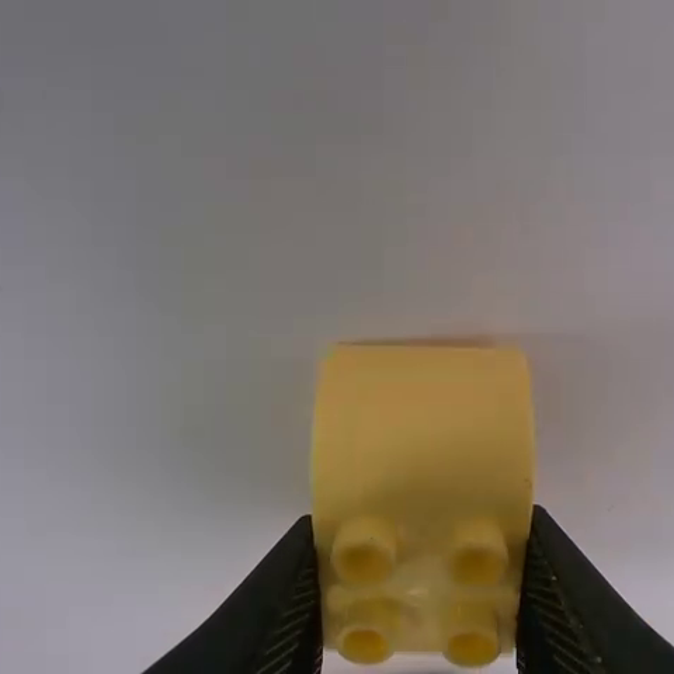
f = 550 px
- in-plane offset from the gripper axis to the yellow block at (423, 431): 0 mm to the right / 26 mm up.
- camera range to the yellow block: 79 mm.
